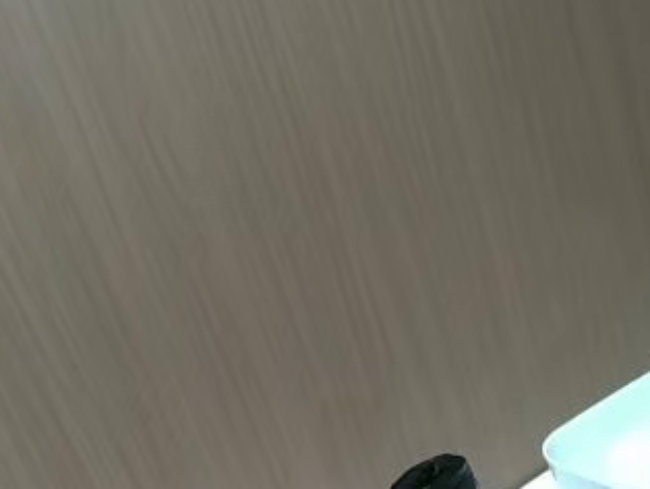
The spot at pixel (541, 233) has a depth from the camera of 657 mm.
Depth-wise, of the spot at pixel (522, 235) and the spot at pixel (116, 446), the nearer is the spot at pixel (116, 446).
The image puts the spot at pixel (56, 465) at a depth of 500 mm.
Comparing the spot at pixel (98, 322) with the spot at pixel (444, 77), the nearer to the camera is the spot at pixel (98, 322).
